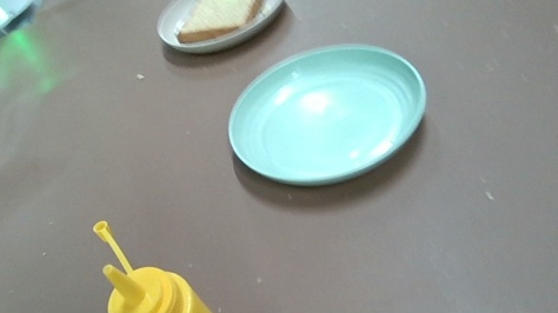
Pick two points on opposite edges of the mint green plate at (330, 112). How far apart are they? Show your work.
Real size ≈ 19.7 cm
Edges: (232, 147), (424, 83)
Size in pixels = √((424 − 232)² + (147 − 83)²) = 202 px
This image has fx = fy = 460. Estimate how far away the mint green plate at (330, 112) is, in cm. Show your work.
Depth = focal length × real size ÷ size in pixels = 460 × 19.7 ÷ 202 = 44.9 cm
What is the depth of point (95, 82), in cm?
70.9
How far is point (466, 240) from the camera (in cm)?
35.4
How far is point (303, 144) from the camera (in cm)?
47.0
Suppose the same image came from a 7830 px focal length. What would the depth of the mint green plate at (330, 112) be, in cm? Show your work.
Depth = focal length × real size ÷ size in pixels = 7830 × 19.7 ÷ 202 = 763.6 cm
